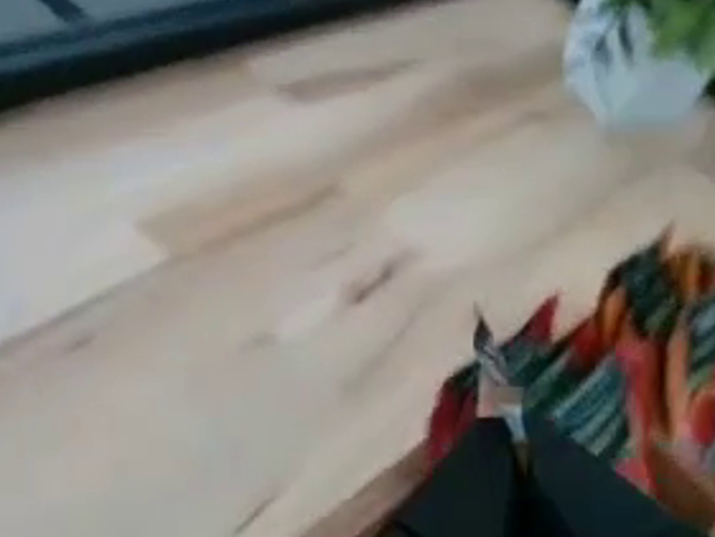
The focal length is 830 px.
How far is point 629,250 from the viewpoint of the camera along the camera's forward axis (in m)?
0.397

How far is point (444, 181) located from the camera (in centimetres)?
39.1

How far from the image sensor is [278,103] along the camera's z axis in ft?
1.306

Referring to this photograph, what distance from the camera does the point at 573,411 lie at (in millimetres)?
207

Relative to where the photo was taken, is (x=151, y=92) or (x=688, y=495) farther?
(x=151, y=92)

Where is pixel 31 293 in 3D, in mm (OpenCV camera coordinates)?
(-104, 9, 277)

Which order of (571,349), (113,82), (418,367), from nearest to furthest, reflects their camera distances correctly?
(571,349)
(418,367)
(113,82)

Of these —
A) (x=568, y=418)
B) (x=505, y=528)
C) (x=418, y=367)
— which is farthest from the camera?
(x=418, y=367)

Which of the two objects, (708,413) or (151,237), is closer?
(708,413)

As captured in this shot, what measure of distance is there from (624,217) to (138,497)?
28.4 centimetres

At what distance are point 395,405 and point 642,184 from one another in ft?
0.775

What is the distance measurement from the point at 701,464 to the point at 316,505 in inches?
4.85

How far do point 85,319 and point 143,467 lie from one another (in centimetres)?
5.8

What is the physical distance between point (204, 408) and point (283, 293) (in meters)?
0.060

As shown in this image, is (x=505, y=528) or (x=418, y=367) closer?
(x=505, y=528)

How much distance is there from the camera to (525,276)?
357 millimetres

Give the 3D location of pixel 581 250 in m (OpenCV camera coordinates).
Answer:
(0.107, -0.008, 0.385)

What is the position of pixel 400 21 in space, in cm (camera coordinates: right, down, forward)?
(2.7, -14.6, 49.6)

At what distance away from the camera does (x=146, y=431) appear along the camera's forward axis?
0.252 metres

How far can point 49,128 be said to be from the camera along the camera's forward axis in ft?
1.105

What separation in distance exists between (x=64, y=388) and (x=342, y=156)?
174 mm

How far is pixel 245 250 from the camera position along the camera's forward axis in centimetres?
31.9

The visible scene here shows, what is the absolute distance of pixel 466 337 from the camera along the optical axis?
320 millimetres
